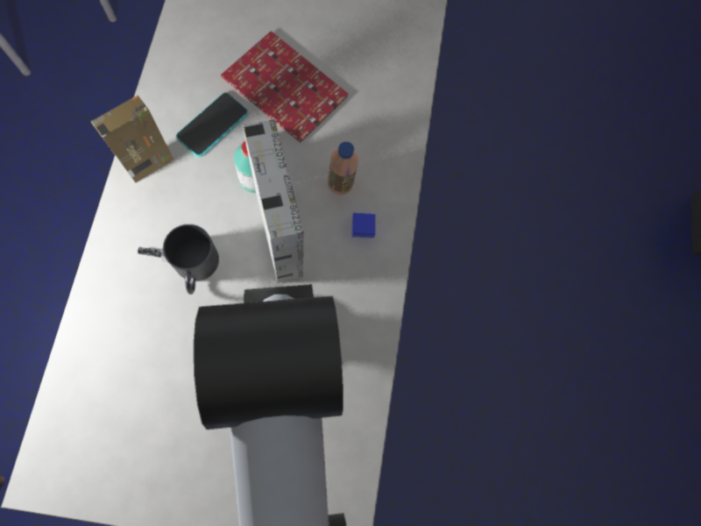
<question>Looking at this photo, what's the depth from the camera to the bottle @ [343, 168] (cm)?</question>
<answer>103.3 centimetres</answer>
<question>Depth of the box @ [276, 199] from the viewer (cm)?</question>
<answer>83.0 centimetres</answer>
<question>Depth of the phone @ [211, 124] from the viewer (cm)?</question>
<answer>115.3 centimetres</answer>
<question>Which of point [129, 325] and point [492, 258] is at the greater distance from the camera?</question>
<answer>point [492, 258]</answer>
